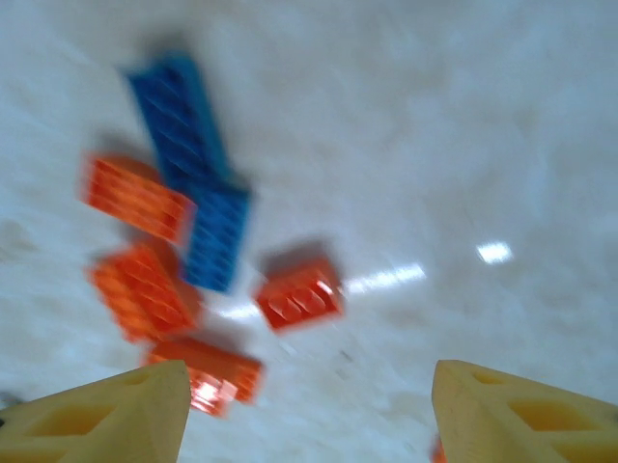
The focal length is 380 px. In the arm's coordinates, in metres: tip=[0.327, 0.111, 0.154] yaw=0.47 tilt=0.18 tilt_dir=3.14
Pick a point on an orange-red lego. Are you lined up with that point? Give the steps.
Orange-red lego: pixel (153, 304)
Spot straight below the gripper: (347, 209)
Gap right in the image ~ -0.121 m
Gap up in the image ~ -0.063 m
Image right, in the arm's axes = (cos(yaw), sin(yaw)) = (cos(0.47), sin(0.47)) = (0.892, 0.453)
Image up, in the arm's axes = (-sin(yaw), cos(yaw)) = (-0.453, 0.892)
Move = gap right * image right + gap up * image up = -0.121 * (0.892, 0.453) + (-0.063) * (-0.453, 0.892) = (-0.079, -0.111) m
New position = tip + move = (0.327, 0.111) + (-0.079, -0.111) = (0.248, 0.000) m
Length of the move = sqrt((-0.079)**2 + (-0.111)**2) = 0.136 m
Lined up (within 0.02 m)? 0.136 >= 0.02, so no
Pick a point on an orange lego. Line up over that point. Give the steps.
Orange lego: pixel (126, 188)
Spot straight below the gripper: (347, 209)
Gap right in the image ~ -0.124 m
Gap up in the image ~ 0.014 m
Image right, in the arm's axes = (cos(yaw), sin(yaw)) = (cos(0.47), sin(0.47)) = (0.892, 0.453)
Image up, in the arm's axes = (-sin(yaw), cos(yaw)) = (-0.453, 0.892)
Move = gap right * image right + gap up * image up = -0.124 * (0.892, 0.453) + 0.014 * (-0.453, 0.892) = (-0.117, -0.044) m
New position = tip + move = (0.327, 0.111) + (-0.117, -0.044) = (0.210, 0.067) m
Length of the move = sqrt((-0.117)**2 + (-0.044)**2) = 0.125 m
Lined up already (within 0.02 m)? 0.125 >= 0.02, so no
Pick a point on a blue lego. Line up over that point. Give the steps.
Blue lego: pixel (222, 214)
Spot straight below the gripper: (347, 209)
Gap right in the image ~ -0.068 m
Gap up in the image ~ 0.000 m
Image right, in the arm's axes = (cos(yaw), sin(yaw)) = (cos(0.47), sin(0.47)) = (0.892, 0.453)
Image up, in the arm's axes = (-sin(yaw), cos(yaw)) = (-0.453, 0.892)
Move = gap right * image right + gap up * image up = -0.068 * (0.892, 0.453) + 0.000 * (-0.453, 0.892) = (-0.061, -0.031) m
New position = tip + move = (0.327, 0.111) + (-0.061, -0.031) = (0.266, 0.080) m
Length of the move = sqrt((-0.061)**2 + (-0.031)**2) = 0.068 m
Lined up already (within 0.02 m)? 0.068 >= 0.02, so no
